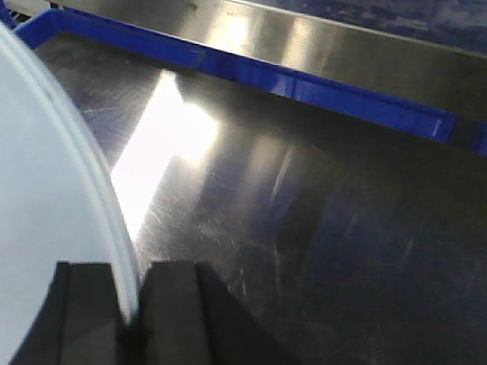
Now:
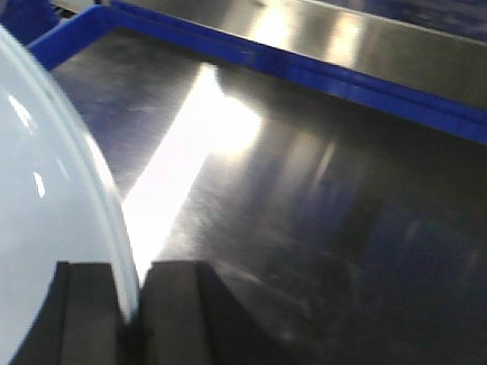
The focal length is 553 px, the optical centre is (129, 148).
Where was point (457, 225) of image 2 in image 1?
[399, 212]
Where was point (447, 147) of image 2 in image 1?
[388, 137]
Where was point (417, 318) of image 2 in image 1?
[363, 305]
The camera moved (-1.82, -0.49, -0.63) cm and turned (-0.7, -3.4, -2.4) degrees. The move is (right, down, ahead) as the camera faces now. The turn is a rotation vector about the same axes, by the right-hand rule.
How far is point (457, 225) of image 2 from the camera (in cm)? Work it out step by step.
Same point in image 1: (399, 212)
Lens distortion: small
With the camera's turn undone = (399, 212) rotated by (0.7, 3.4, 2.4) degrees = (438, 219)
Parallax in x = 438 - 457 = -19 px
Pixels from centre = 438 - 129 = 309 px
Depth = (focal length · move right - pixels from centre · move ahead) / parallax = (553 · (-1.82) - 309 · (-0.63)) / (-19) = (-1006.46 - (-194.67)) / (-19) = -811.79 / (-19) = 42.7 cm
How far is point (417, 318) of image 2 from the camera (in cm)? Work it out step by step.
Same point in image 1: (363, 305)
Lens distortion: small
With the camera's turn undone = (363, 305) rotated by (0.7, 3.4, 2.4) degrees = (395, 312)
Parallax in x = 395 - 417 = -22 px
Pixels from centre = 395 - 129 = 266 px
Depth = (focal length · move right - pixels from centre · move ahead) / parallax = (553 · (-1.82) - 266 · (-0.63)) / (-22) = (-1006.46 - (-167.58)) / (-22) = -838.88 / (-22) = 38.1 cm
